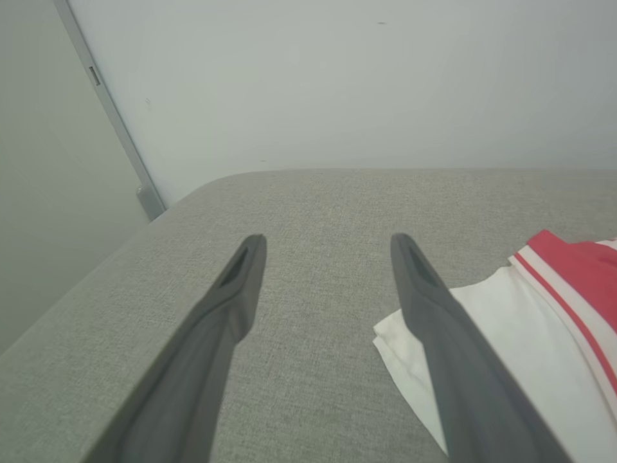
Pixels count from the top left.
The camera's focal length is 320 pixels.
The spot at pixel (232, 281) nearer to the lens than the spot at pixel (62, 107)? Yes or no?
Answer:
Yes.
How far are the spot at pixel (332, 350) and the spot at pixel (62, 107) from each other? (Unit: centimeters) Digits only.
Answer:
74.9
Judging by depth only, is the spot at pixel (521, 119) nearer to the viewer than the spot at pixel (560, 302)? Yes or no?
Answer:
No.
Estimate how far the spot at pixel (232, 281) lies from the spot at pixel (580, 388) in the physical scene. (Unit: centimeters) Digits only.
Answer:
18.9
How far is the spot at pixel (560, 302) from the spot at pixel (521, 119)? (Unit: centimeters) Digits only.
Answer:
41.2
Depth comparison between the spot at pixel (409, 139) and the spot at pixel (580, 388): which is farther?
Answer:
spot at pixel (409, 139)
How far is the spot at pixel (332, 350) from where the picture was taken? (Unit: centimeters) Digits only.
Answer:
20.2
